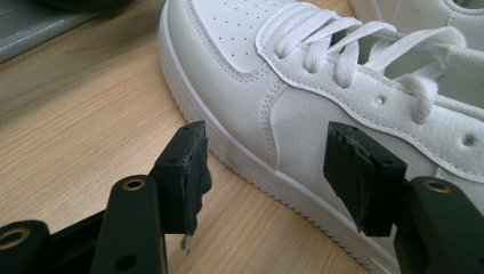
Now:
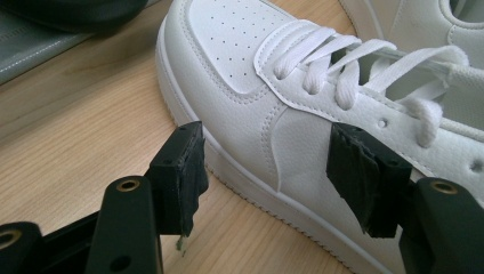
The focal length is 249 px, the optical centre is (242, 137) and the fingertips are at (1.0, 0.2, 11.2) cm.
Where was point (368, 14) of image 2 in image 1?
[370, 2]
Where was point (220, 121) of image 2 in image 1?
[221, 99]
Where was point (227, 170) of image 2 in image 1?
[227, 150]
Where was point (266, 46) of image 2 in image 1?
[268, 26]
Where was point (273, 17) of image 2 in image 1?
[275, 0]
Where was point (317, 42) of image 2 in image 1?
[318, 24]
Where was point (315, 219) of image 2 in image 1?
[312, 198]
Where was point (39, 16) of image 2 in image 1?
out of view
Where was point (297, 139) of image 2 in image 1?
[296, 118]
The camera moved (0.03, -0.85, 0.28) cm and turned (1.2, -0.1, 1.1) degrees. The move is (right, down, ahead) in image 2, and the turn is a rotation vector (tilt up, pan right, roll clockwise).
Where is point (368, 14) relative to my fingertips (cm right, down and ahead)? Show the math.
Same point in image 1: (370, 2)
Lens distortion: small
Corrected for the turn = (370, 2) rotated by (-1.2, 0.1, -1.1) degrees = (367, 6)
Shift in y = 6 − 14 = -8 px, too small to triangulate
Estimated depth ≈ 24.6 cm
Right of the camera ≈ 12.6 cm
Down from the camera ≈ -12.3 cm
From the fingertips = (right, down, depth) − fingertips = (12.6, -12.3, 24.6) − (1.0, 0.2, 11.2) = (11.6, -12.5, 13.4) cm
If I closed now, would that point be between the fingertips? no
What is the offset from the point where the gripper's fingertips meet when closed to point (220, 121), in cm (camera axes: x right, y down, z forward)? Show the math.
Same point in image 1: (221, 99)
Lens distortion: small
Corrected for the turn = (221, 99) rotated by (-1.2, 0.1, -1.1) degrees = (221, 105)
Shift in y = 105 − 121 = -16 px
Pixels from centre = 105 − 137 = -32 px
Depth = (focal length × move down − pixels from centre × move ahead) / shift = (249 × (-0.85) − (-32) × 0.28) / (-16) = (-211.65 − (-8.96)) / (-16) = -202.69 / (-16) = 12.7 cm
Right of the camera = (x − centre x) × depth / focal length = (220 − 242) × 12.7 / 249 = -1.1 cm
Down from the camera = (y − centre y) × depth / focal length = (121 − 137) × 12.7 / 249 = -0.8 cm
From the fingertips = (right, down, depth) − fingertips = (-1.1, -0.8, 12.7) − (1.0, 0.2, 11.2) = (-2.1, -1.0, 1.5) cm
If I closed now, would that point be between the fingertips? no
